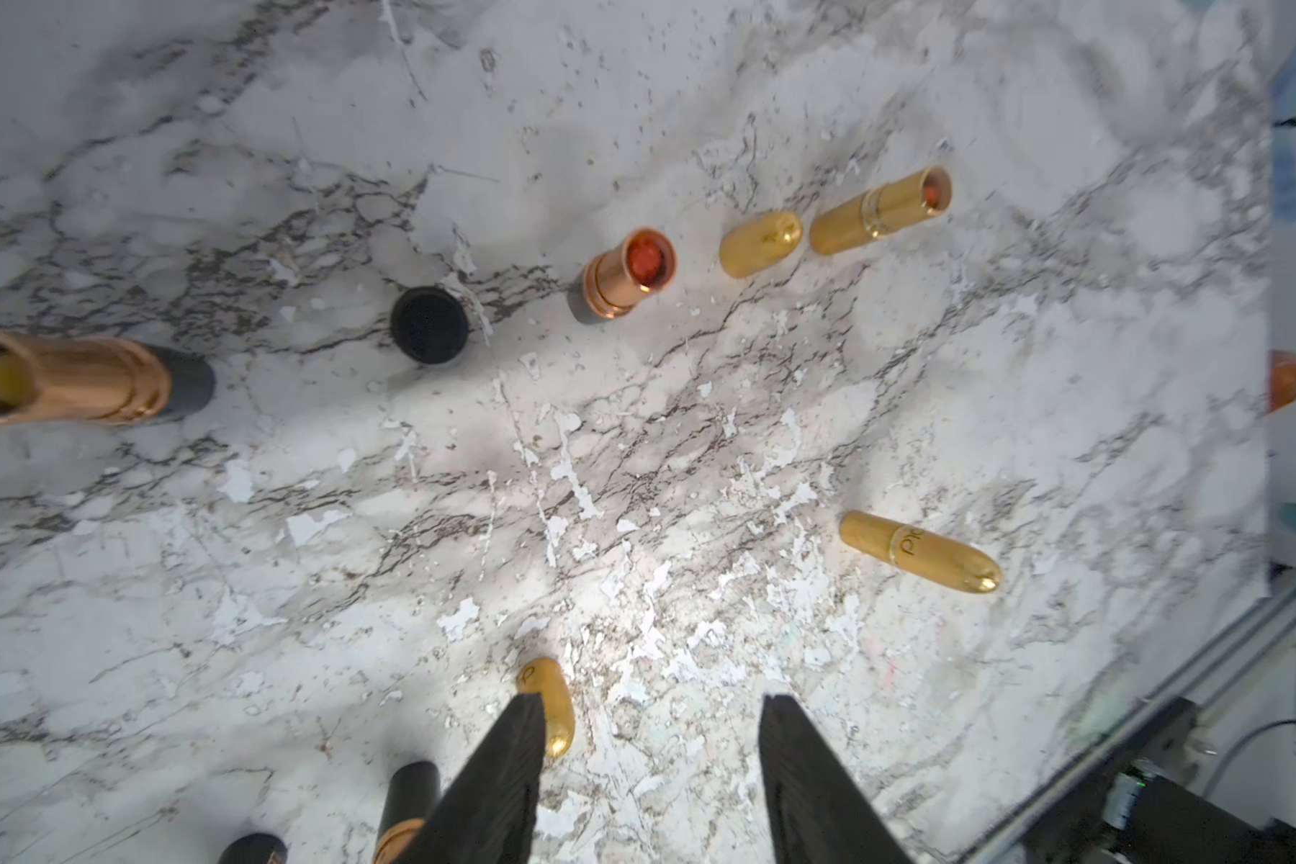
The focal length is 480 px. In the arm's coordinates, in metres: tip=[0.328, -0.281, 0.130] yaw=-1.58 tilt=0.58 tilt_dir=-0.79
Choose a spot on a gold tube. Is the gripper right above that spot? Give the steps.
Gold tube: at (912, 199)
Where the gripper would land: (537, 558)
Error right in the picture: about 0.123 m
Error up in the picture: about 0.125 m
Picture right, in the arm's axes = (cos(yaw), sin(yaw)) = (cos(-1.58), sin(-1.58)) = (-0.009, -1.000)
Picture up, in the arm's axes = (-sin(yaw), cos(yaw)) = (1.000, -0.009)
Move = error right * picture right + error up * picture up = 0.123 * (-0.009, -1.000) + 0.125 * (1.000, -0.009) = (0.124, -0.124) m
Target = tip + move = (0.328, -0.281) + (0.124, -0.124) = (0.452, -0.405) m
Distance to move = sqrt(0.124^2 + (-0.124)^2) = 0.175 m
Lined up (within 0.02 m)? 0.175 >= 0.02, so no
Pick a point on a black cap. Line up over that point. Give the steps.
Black cap: at (423, 340)
Where the gripper would land: (537, 558)
Error right in the picture: about -0.039 m
Error up in the picture: about 0.074 m
Picture right, in the arm's axes = (cos(yaw), sin(yaw)) = (cos(-1.58), sin(-1.58)) = (-0.009, -1.000)
Picture up, in the arm's axes = (-sin(yaw), cos(yaw)) = (1.000, -0.009)
Move = error right * picture right + error up * picture up = -0.039 * (-0.009, -1.000) + 0.074 * (1.000, -0.009) = (0.074, 0.038) m
Target = tip + move = (0.328, -0.281) + (0.074, 0.038) = (0.402, -0.243) m
Distance to move = sqrt(0.074^2 + 0.038^2) = 0.083 m
Lined up before the move (within 0.02 m)? 0.083 >= 0.02, so no
